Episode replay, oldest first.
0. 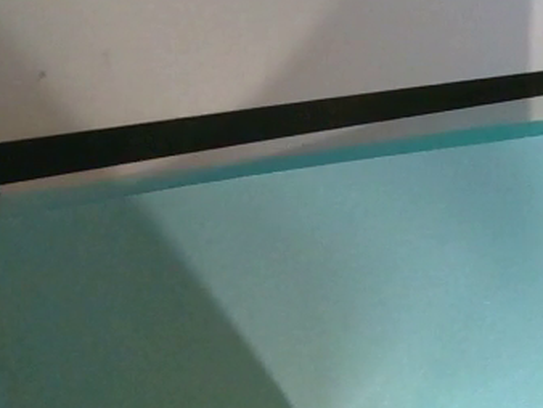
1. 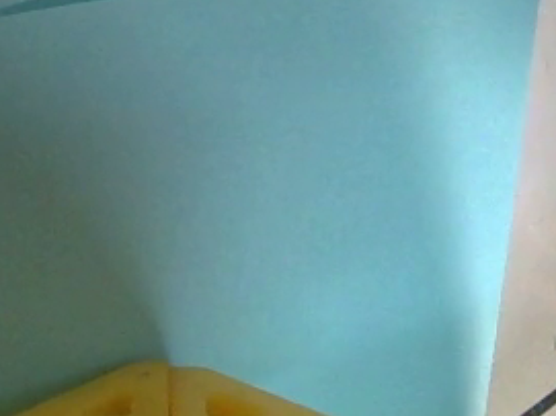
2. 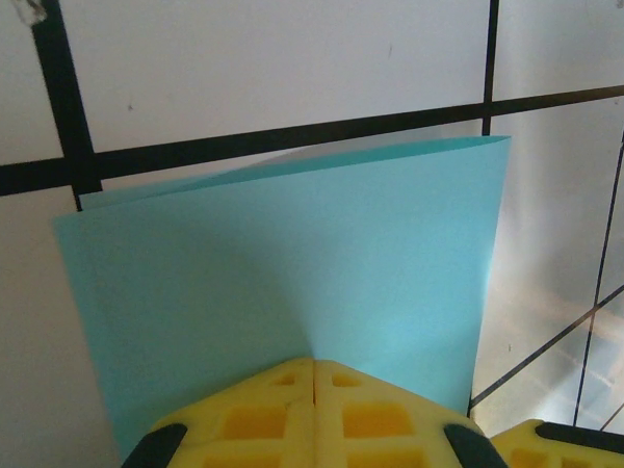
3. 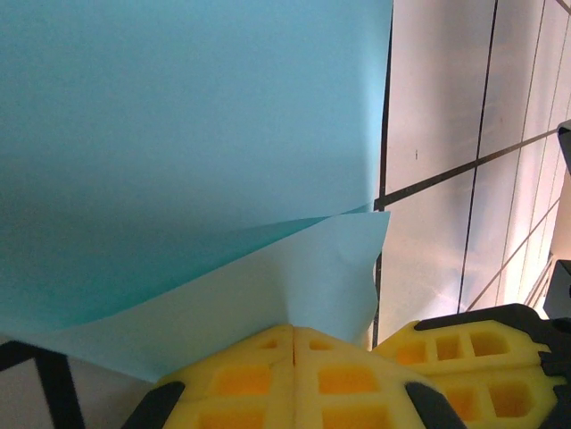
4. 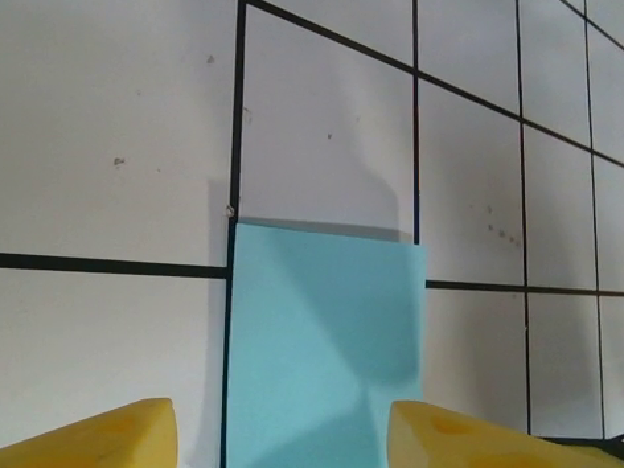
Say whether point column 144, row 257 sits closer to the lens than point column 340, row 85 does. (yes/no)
Yes.
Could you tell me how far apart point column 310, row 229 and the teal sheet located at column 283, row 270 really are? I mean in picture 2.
1.0 centimeters.
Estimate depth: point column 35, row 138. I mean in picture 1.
7.3 centimeters.
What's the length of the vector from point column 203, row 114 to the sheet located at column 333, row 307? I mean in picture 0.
3.1 centimeters.
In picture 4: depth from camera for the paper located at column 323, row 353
19.7 centimeters.
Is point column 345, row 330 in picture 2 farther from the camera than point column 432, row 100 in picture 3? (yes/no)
No.
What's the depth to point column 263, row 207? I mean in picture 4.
18.6 centimeters.
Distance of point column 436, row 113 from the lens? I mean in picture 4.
26.2 centimeters.
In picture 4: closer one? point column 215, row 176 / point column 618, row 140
Point column 215, row 176.
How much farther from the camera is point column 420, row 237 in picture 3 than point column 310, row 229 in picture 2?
6.9 centimeters.
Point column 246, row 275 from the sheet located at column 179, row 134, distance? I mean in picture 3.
3.4 centimeters.
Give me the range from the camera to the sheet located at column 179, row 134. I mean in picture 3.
6.4 centimeters.
